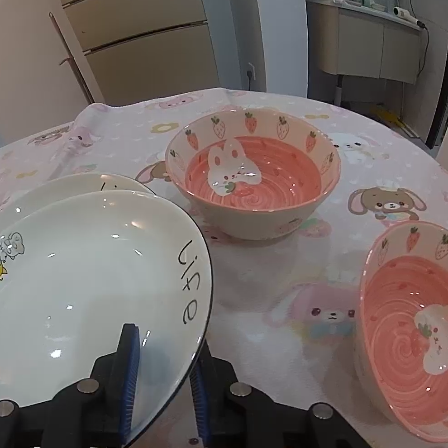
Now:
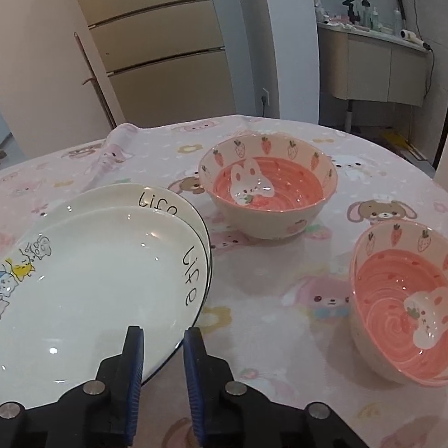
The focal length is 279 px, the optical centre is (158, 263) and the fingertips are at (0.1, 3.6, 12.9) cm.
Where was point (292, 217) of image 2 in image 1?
[287, 216]
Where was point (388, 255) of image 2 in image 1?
[401, 263]
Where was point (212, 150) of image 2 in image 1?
[184, 129]
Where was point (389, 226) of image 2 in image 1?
[406, 229]
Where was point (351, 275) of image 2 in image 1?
[360, 290]
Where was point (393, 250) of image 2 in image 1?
[407, 257]
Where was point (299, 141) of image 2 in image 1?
[290, 118]
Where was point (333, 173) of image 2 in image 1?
[334, 158]
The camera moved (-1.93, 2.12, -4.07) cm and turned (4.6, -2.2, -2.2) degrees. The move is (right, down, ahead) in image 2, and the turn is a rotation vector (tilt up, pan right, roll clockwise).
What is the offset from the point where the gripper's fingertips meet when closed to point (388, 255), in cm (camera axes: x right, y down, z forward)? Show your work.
Match in image 1: (401, 263)
Lens distortion: too large to triangulate
Estimated depth ~ 15.9 cm
Right of the camera ~ 17.5 cm
Down from the camera ~ -0.6 cm
From the fingertips = (right, down, depth) - fingertips = (17.5, -0.6, 15.9) - (0.1, 3.6, 12.9) = (17.4, -4.2, 3.0) cm
Between the fingers? no
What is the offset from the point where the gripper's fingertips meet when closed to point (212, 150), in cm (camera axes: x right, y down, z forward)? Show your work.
Match in image 1: (184, 129)
Lens distortion: too large to triangulate
Estimated depth ~ 24.9 cm
Right of the camera ~ 5.1 cm
Down from the camera ~ -10.9 cm
From the fingertips = (right, down, depth) - fingertips = (5.1, -10.9, 24.9) - (0.1, 3.6, 12.9) = (5.0, -14.5, 12.0) cm
Between the fingers? no
